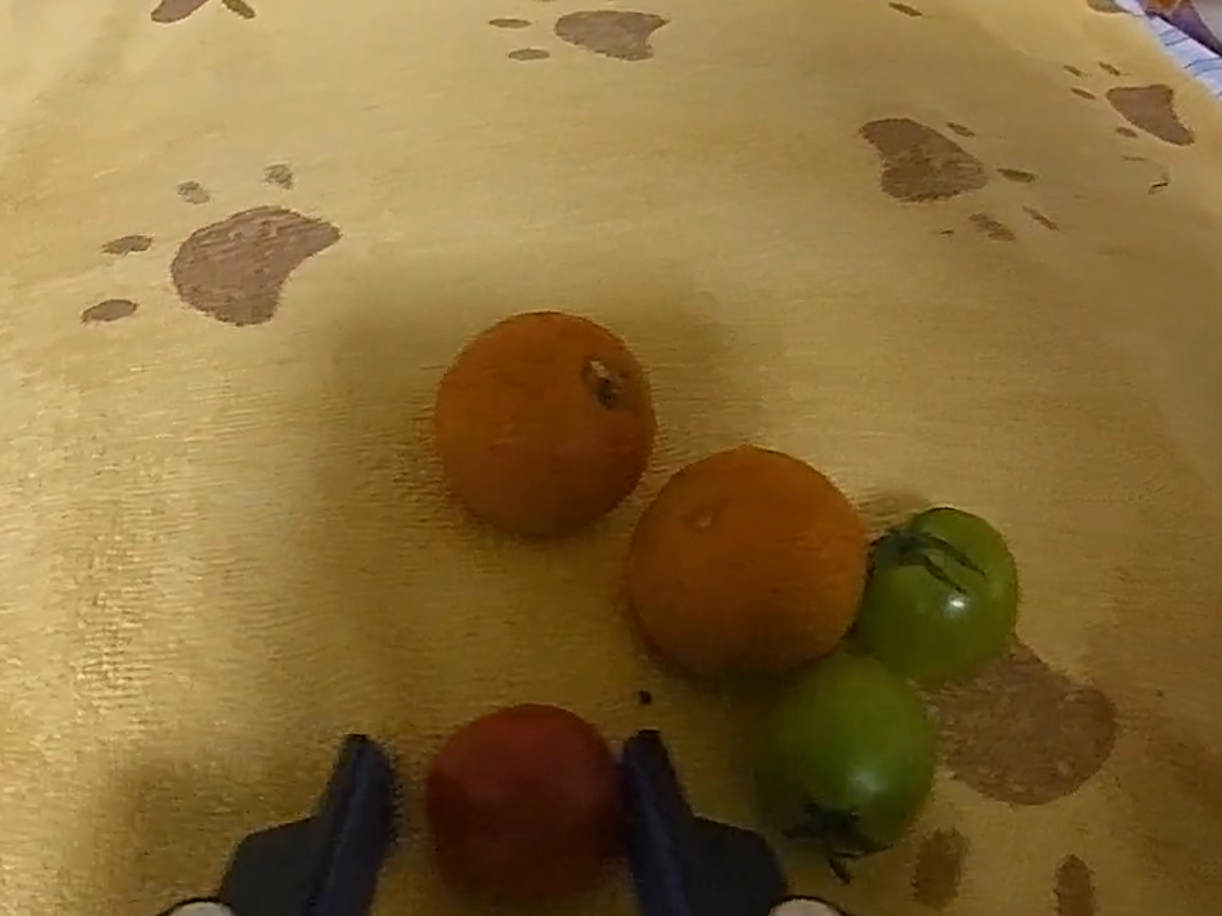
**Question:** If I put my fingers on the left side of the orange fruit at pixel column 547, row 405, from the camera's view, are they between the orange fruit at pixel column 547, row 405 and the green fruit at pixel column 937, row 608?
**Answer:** no

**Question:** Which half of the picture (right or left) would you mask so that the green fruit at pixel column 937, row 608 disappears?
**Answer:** right

